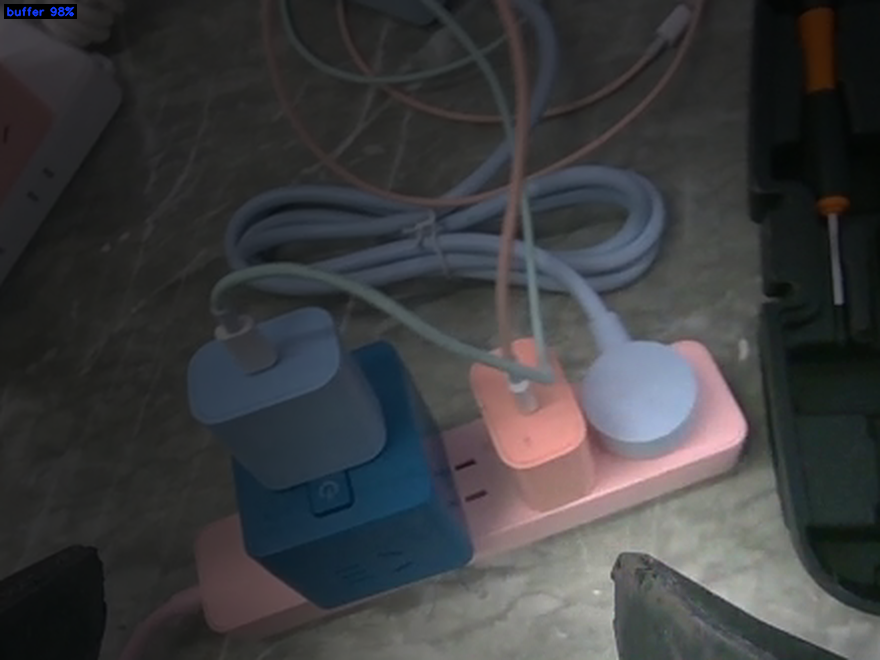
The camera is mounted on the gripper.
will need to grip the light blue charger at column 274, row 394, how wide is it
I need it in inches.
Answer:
1.6
